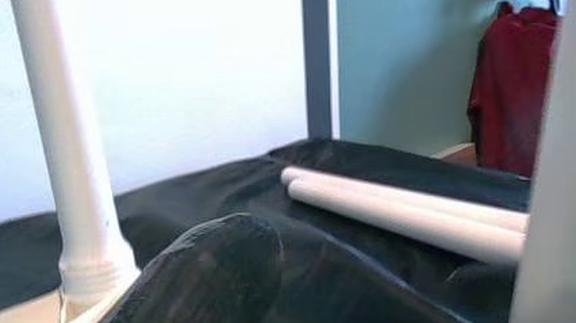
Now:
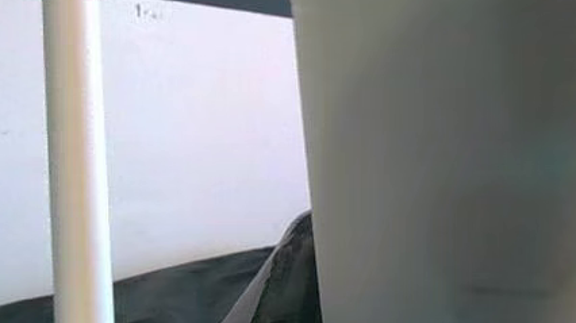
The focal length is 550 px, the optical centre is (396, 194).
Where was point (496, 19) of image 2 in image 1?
out of view
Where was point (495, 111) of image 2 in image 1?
out of view
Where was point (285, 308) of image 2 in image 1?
on the gripper
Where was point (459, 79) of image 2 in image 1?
out of view
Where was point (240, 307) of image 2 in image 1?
on the gripper
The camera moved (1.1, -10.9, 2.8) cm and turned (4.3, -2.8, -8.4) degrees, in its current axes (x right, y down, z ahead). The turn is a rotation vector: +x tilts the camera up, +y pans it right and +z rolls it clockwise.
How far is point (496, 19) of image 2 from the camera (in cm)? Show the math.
Match in image 1: out of view, so can't triangulate
Depth by eye: about 5.3 cm
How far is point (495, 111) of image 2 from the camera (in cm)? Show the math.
Match in image 1: out of view, so can't triangulate
Depth by eye: about 5.6 cm
